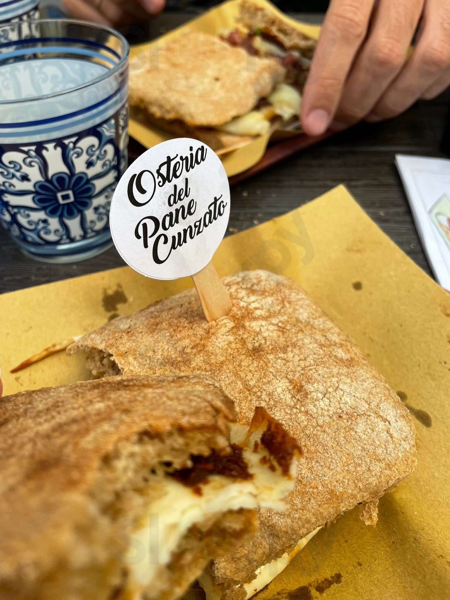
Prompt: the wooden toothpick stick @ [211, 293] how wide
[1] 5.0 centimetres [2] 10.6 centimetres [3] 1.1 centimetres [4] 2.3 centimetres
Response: [3]

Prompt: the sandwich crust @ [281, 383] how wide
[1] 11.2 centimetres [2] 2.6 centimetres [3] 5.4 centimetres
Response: [1]

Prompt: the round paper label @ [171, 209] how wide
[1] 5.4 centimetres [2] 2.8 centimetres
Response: [1]

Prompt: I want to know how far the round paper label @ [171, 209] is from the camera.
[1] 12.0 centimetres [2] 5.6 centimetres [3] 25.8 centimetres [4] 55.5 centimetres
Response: [3]

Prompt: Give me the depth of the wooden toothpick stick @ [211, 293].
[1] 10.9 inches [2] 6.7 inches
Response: [1]

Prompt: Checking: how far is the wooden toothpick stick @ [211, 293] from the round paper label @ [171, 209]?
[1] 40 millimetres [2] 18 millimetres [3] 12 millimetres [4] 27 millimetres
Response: [1]

